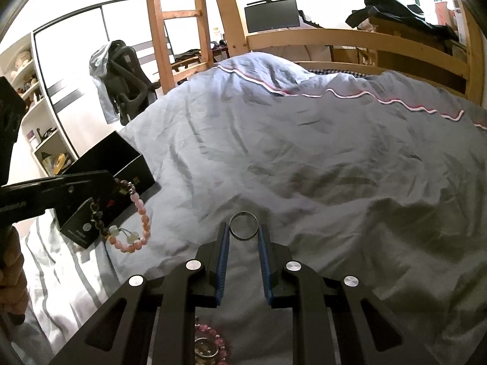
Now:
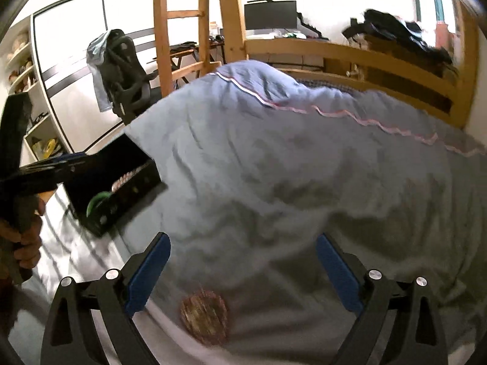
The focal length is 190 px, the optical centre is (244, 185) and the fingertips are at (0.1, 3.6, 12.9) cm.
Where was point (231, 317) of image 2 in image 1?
[231, 359]
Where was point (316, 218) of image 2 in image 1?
[352, 212]
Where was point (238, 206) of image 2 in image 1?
[244, 204]
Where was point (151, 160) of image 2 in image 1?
[140, 156]
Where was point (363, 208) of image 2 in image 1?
[410, 194]
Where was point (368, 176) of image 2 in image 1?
[406, 155]
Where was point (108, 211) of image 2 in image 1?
[91, 218]
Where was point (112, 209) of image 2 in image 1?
[96, 215]
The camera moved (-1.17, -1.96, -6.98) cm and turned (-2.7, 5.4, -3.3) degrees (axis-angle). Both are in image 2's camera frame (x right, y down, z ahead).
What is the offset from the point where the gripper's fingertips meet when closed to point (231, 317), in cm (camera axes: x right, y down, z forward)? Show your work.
Same point in image 1: (231, 359)
Lens distortion: too large to triangulate
Depth ≈ 17.2 cm
Right of the camera ≈ -1.4 cm
Down from the camera ≈ 14.6 cm
From the fingertips = (right, down, depth) − fingertips = (-1.4, 14.6, 17.2) − (0.1, 3.6, 12.9) = (-1.5, 11.0, 4.3) cm
Between the fingers? no
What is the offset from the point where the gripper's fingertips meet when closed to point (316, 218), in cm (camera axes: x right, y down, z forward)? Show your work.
Same point in image 1: (352, 212)
Lens distortion: too large to triangulate
Depth ≈ 22.3 cm
Right of the camera ≈ 9.0 cm
Down from the camera ≈ 4.1 cm
From the fingertips = (right, down, depth) − fingertips = (9.0, 4.1, 22.3) − (0.1, 3.6, 12.9) = (8.9, 0.5, 9.4) cm
Between the fingers? no
